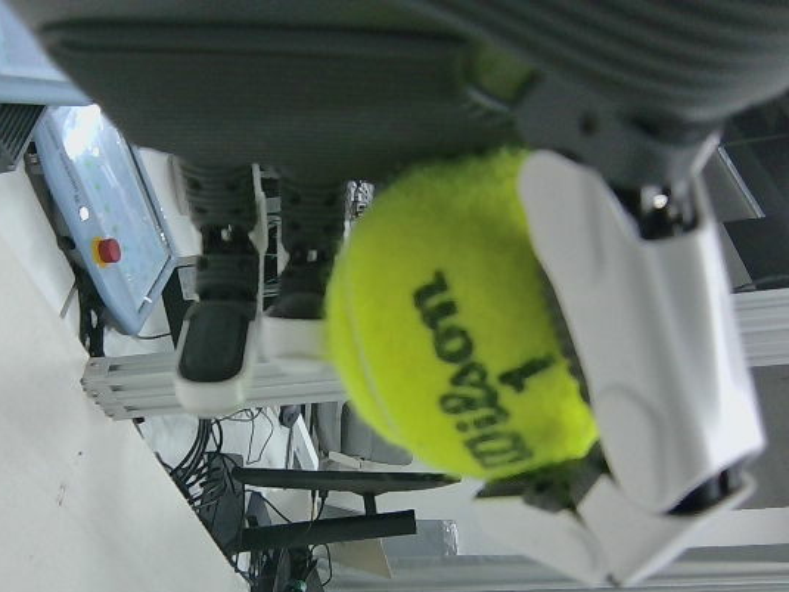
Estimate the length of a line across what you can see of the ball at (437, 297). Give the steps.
True span ≈ 5.0 cm
Edge pixels: (405, 175), (485, 479)
Span in the image = √((485 - 405)² + (479 - 175)²) = 314 px
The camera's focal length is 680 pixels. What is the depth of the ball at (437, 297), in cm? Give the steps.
Depth = focal length · true span / span in the image = 680 · 5.0 / 314 = 10.8 cm
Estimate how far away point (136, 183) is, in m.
0.905
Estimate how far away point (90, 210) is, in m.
0.775
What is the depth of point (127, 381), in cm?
64.2
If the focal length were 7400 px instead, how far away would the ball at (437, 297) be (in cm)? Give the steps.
Depth = focal length · true span / span in the image = 7400 · 5.0 / 314 = 117.8 cm
